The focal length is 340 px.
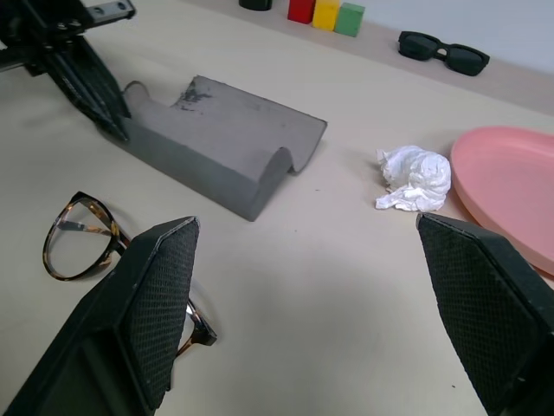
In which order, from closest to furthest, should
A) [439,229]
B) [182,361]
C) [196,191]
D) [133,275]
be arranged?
[133,275] → [439,229] → [182,361] → [196,191]

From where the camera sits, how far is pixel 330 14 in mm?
559

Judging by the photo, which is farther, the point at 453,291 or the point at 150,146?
the point at 150,146

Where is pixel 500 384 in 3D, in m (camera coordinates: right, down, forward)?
(0.043, 0.034, 0.065)

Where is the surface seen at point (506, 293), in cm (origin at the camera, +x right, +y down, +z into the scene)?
(4.3, 1.6, 6.3)

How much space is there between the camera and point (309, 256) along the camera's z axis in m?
0.23

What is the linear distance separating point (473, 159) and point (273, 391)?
27.5 centimetres

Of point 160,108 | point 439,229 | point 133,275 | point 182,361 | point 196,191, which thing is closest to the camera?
point 133,275

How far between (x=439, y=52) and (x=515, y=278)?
588 mm

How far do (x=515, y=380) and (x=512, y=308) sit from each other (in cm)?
1.3

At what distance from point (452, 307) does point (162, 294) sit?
6.8 cm

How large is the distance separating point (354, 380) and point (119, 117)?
24.0cm

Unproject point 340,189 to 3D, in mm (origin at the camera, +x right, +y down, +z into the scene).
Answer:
(54, -14, 278)

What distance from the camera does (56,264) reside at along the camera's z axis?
0.20 metres

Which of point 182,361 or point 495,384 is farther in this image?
point 182,361

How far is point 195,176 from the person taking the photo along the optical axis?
0.25 meters

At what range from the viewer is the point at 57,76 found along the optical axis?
0.24 m

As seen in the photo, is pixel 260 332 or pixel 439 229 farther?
pixel 260 332

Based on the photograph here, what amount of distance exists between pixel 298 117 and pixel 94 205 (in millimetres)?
186

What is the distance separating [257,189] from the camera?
228 mm

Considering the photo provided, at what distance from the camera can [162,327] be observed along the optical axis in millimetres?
73

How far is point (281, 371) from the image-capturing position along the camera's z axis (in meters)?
0.17

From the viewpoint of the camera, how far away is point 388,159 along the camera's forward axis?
0.892 ft
